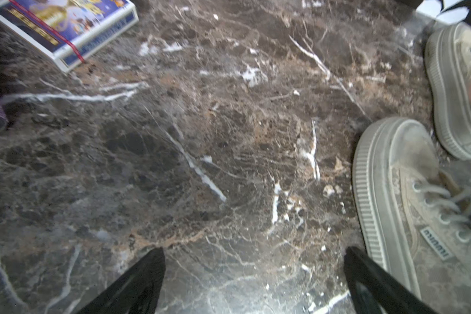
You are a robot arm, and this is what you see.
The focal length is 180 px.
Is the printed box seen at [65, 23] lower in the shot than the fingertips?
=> no
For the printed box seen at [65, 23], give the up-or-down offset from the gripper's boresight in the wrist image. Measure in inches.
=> up 4 inches
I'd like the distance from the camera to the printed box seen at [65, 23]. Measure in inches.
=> 6 inches
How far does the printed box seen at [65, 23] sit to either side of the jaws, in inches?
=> left 6 inches
